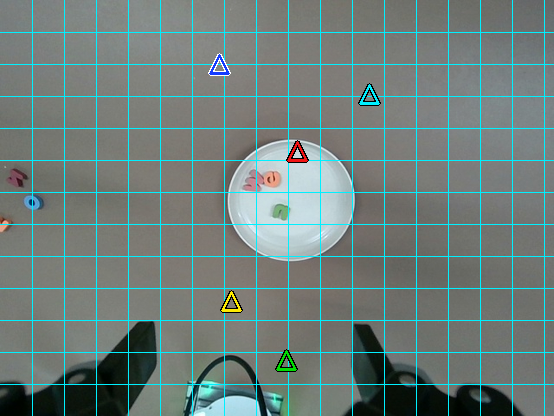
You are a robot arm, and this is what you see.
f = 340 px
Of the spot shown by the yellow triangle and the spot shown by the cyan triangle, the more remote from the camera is the spot shown by the yellow triangle.
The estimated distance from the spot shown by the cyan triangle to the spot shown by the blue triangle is 22.3 cm.
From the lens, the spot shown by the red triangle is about 51.3 cm away.
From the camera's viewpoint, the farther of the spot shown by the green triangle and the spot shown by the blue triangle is the spot shown by the green triangle.
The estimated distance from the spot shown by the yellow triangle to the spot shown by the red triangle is 29.6 cm.
